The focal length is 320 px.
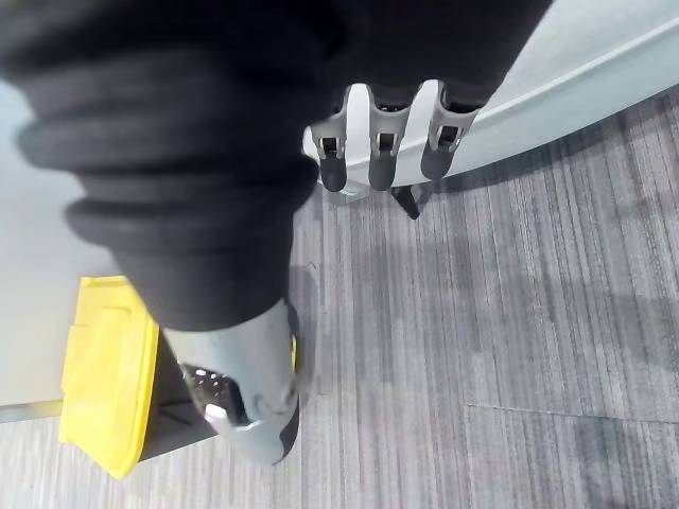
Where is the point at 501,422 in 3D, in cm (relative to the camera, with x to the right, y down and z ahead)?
(29.2, 26.7, 54.3)

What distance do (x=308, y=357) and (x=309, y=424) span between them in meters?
0.16

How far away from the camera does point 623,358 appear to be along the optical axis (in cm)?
46.8

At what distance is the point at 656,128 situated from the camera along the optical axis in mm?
497

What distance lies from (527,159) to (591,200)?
0.13m

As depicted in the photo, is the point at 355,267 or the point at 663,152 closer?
the point at 663,152

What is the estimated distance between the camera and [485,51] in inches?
2.68

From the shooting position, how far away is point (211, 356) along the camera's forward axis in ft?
0.21

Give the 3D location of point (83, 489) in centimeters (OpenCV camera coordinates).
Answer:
(-110.9, 100.7, 141.3)

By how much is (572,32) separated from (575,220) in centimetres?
39.5

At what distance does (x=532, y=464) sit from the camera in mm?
505

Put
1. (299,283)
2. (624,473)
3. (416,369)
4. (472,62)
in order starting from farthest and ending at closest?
1. (299,283)
2. (416,369)
3. (624,473)
4. (472,62)

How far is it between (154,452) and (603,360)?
0.76m

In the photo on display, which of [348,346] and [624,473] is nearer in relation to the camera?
[624,473]

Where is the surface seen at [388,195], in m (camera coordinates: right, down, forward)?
(0.143, -0.172, 0.778)

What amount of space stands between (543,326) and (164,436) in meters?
0.70

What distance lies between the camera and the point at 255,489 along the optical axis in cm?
82.6

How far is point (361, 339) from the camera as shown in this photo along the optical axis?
2.435ft

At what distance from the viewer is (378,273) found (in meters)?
0.75

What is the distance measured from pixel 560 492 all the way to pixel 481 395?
0.17m

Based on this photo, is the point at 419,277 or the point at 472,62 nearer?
the point at 472,62

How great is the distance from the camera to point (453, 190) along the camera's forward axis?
68.4cm

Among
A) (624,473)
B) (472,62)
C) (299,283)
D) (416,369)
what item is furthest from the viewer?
(299,283)
